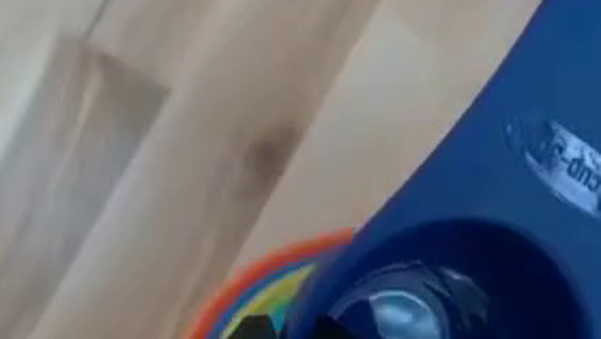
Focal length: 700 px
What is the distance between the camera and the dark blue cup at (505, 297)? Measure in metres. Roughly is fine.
0.12 metres
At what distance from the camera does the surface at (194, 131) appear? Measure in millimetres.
221 millimetres
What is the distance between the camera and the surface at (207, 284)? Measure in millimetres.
214 millimetres
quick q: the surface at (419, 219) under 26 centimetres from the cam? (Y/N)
Y
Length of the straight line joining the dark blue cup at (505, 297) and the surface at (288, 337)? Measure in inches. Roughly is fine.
2 inches
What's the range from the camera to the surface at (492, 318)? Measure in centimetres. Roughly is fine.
12 centimetres
